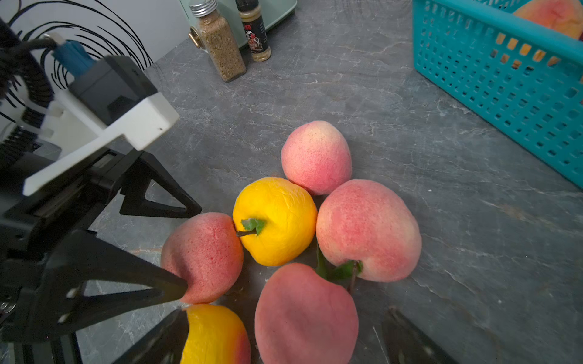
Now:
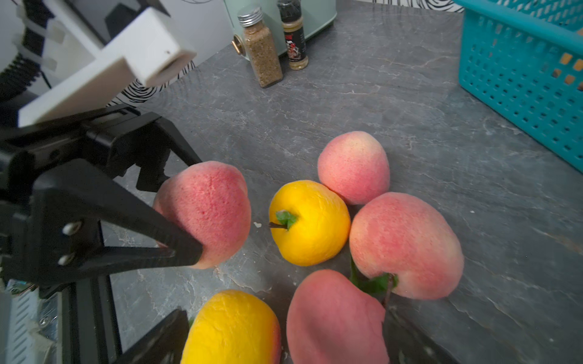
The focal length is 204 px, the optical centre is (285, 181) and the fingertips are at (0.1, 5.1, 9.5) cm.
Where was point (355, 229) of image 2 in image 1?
[320, 219]
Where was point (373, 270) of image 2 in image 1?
[338, 258]
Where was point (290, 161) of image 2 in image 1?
[257, 156]
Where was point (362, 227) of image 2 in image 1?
[326, 217]
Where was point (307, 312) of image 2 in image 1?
[272, 309]
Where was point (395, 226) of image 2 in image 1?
[356, 213]
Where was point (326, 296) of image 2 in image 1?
[290, 292]
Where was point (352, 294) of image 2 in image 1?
[315, 285]
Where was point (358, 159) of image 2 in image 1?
[317, 149]
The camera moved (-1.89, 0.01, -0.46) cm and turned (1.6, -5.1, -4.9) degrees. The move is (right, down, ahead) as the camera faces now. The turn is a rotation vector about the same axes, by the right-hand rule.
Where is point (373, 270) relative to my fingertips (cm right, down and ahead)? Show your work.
In image 1: (338, 258)
Lens distortion: small
Corrected for the turn = (338, 258) rotated by (-1.6, 5.1, 4.9) degrees = (351, 272)
Parallax in x = 351 − 373 = -22 px
Pixels from centre = 351 − 285 = 66 px
Depth = (focal length × move right − pixels from centre × move ahead) / parallax = (204 × (-1.89) − 66 × (-0.46)) / (-22) = (-385.56 − (-30.36)) / (-22) = -355.2 / (-22) = 16.1 cm
Right of the camera ≈ 7.0 cm
Down from the camera ≈ 6.6 cm
From the fingertips = (right, down, depth) − fingertips = (7.0, 6.6, 16.1) − (0.1, 5.1, 9.5) = (6.9, 1.5, 6.6) cm
Would the fingertips close on that exact spot? no
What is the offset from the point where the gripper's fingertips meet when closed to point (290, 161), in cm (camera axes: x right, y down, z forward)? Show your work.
In image 1: (257, 156)
Lens distortion: small
Corrected for the turn = (257, 156) rotated by (-1.6, 5.1, 4.9) degrees = (277, 160)
Parallax in x = 277 − 290 = -13 px
Pixels from centre = 277 − 285 = -8 px
Depth = (focal length × move right − pixels from centre × move ahead) / parallax = (204 × (-1.89) − (-8) × (-0.46)) / (-13) = (-385.56 − 3.68) / (-13) = -389.24 / (-13) = 29.9 cm
Right of the camera ≈ 0.8 cm
Down from the camera ≈ -2.7 cm
From the fingertips = (right, down, depth) − fingertips = (0.8, -2.7, 29.9) − (0.1, 5.1, 9.5) = (0.7, -7.8, 20.4) cm
Would the fingertips close on that exact spot? no
